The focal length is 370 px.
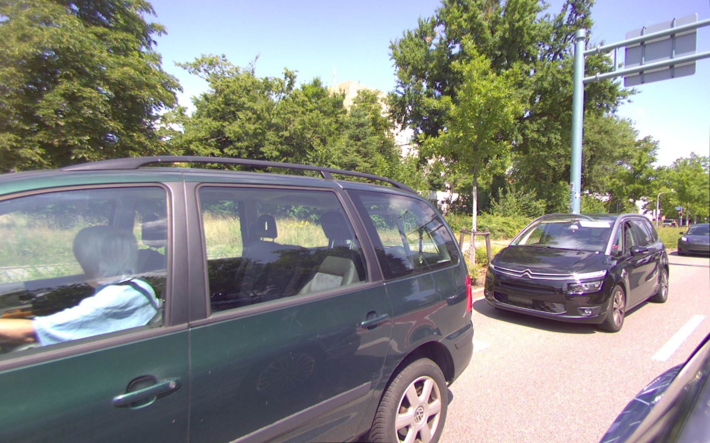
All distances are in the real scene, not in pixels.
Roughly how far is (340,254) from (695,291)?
8456mm

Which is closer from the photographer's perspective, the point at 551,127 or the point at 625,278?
the point at 625,278

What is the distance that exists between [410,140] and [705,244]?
1487 cm

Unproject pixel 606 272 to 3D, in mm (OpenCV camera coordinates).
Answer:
(3411, 704, 4883)

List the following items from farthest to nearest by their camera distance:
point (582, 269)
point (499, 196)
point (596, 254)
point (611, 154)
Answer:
point (611, 154)
point (499, 196)
point (596, 254)
point (582, 269)

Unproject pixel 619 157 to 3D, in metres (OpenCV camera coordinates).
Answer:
(26.06, -5.61, 35.59)

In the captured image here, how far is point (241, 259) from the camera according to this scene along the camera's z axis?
10.4ft

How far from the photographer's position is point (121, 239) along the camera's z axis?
152 centimetres

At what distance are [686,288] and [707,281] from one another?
5.68ft

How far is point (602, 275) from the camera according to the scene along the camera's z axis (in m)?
4.73

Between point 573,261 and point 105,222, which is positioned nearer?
point 105,222

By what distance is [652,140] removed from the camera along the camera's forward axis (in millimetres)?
35075

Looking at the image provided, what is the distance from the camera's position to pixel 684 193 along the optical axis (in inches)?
1042

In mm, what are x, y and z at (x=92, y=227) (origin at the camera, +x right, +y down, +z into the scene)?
(-1043, 42, 1486)

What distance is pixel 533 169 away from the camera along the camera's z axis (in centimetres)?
3727

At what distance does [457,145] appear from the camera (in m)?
8.59

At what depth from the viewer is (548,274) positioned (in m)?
5.02

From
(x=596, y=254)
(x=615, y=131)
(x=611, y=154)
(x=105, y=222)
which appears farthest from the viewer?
(x=611, y=154)

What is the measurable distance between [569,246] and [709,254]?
16.1 metres

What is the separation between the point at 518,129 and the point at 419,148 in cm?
1764

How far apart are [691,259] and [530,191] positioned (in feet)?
36.4

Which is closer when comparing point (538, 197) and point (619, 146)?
point (538, 197)

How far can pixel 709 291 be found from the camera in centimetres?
775
